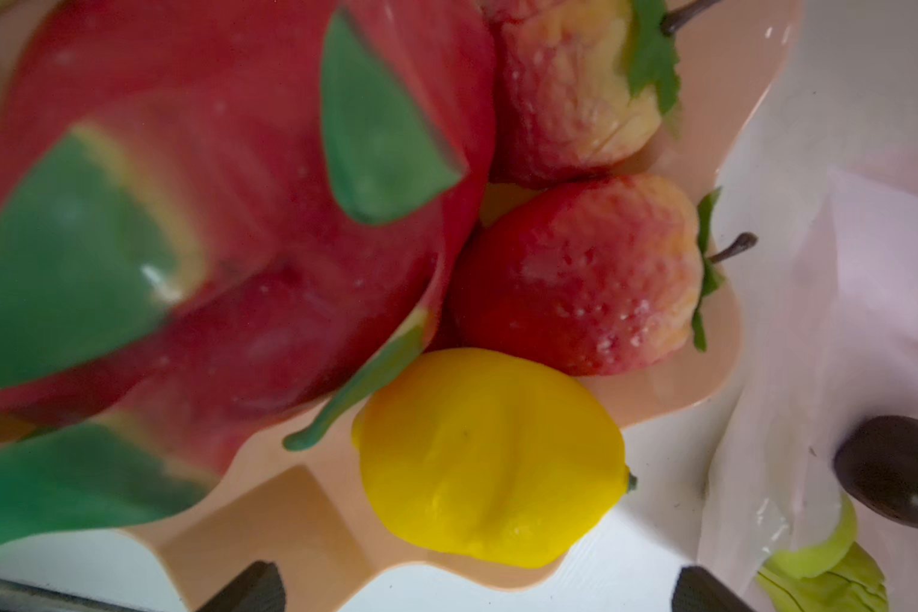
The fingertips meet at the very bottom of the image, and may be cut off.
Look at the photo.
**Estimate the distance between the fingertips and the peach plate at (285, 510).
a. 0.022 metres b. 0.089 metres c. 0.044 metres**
b.

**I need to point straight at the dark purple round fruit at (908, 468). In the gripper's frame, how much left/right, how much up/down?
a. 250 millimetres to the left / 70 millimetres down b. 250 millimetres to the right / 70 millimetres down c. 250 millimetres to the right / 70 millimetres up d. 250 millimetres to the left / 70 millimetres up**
b.

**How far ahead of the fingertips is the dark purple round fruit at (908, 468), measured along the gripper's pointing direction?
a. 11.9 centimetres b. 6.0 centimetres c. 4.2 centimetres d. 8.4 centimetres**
a.

